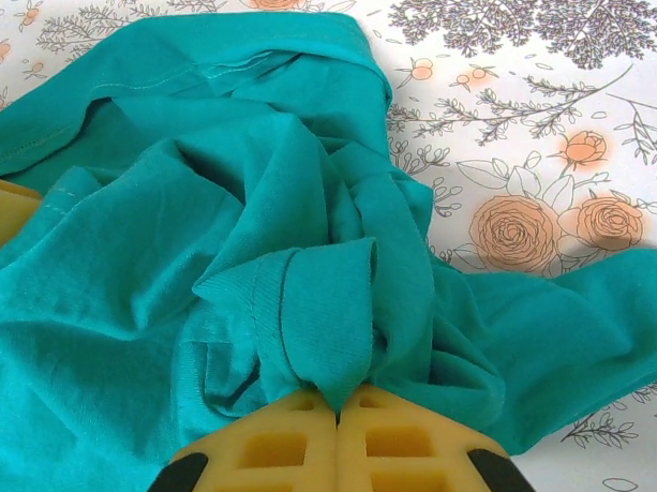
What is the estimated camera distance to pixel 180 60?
0.774ft

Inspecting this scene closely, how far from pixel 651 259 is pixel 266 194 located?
149 millimetres

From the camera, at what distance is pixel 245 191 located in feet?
0.501

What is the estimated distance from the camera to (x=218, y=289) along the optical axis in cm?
9.9

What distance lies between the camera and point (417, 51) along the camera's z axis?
0.775ft

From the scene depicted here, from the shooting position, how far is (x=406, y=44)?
0.239 meters

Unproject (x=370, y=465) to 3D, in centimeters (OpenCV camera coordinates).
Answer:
(0.6, 3.2, 6.0)

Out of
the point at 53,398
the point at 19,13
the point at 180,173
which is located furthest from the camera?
the point at 19,13

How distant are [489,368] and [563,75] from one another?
0.161 m

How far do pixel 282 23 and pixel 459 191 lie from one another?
128 millimetres

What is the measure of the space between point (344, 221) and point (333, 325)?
0.203 ft

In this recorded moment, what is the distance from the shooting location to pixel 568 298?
0.533 ft

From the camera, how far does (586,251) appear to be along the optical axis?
0.184 m

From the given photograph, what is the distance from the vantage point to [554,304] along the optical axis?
6.42 inches

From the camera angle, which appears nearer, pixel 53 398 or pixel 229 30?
pixel 53 398

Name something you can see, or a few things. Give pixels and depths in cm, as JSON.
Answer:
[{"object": "t-shirt", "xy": [317, 309], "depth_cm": 8.6}]

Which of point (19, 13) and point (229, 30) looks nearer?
point (229, 30)

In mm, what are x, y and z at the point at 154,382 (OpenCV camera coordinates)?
(-53, 42, 129)
